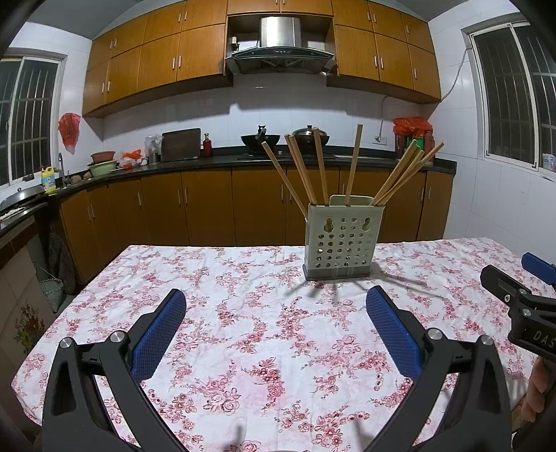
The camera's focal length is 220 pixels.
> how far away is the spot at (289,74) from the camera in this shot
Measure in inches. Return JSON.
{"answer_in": 67.1}
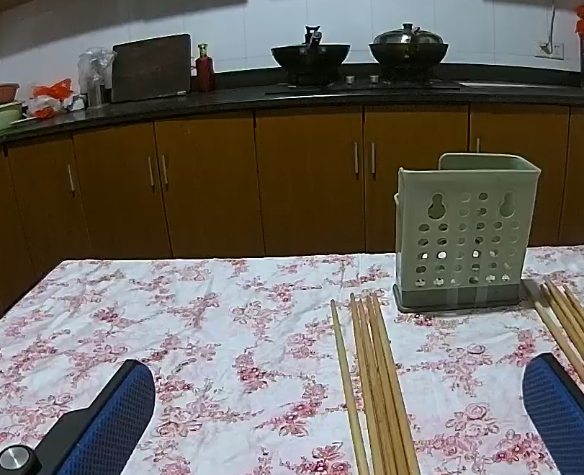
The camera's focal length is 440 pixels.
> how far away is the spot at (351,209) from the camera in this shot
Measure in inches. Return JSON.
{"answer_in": 63.7}
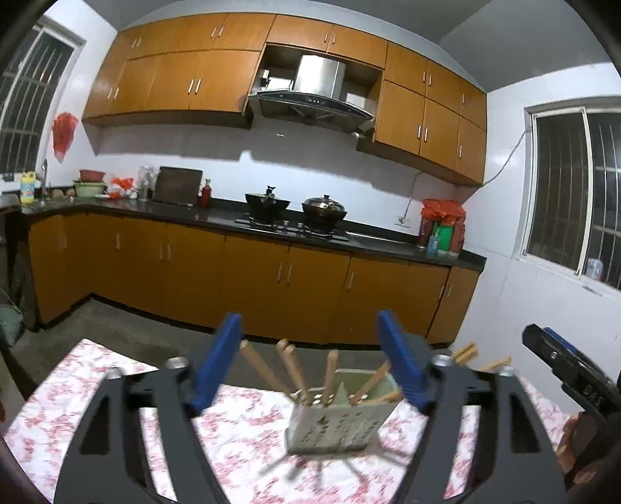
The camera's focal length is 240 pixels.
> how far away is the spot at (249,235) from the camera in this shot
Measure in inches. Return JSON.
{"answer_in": 53.2}
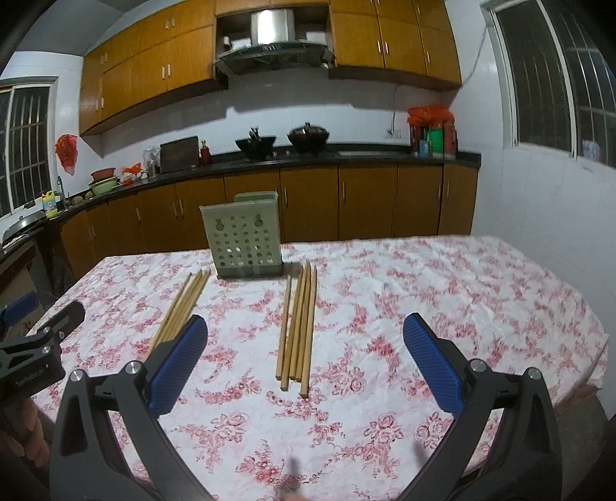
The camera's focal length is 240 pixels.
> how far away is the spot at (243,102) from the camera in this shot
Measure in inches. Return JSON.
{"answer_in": 68.5}
